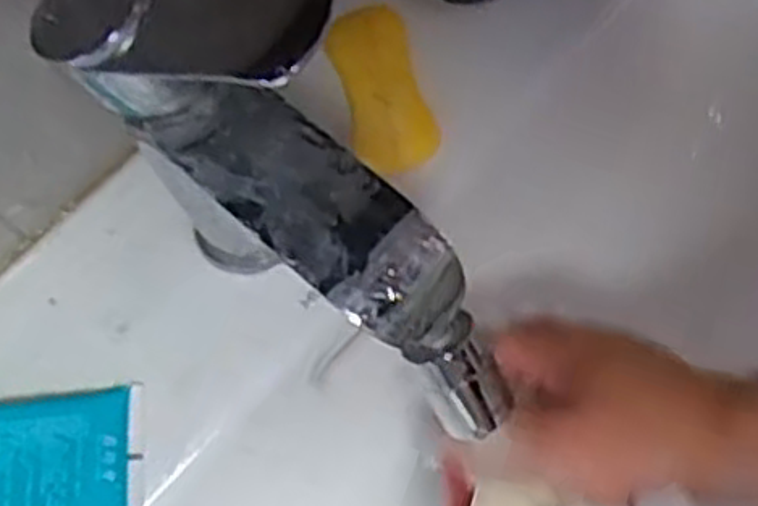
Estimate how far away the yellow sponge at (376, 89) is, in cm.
49.5
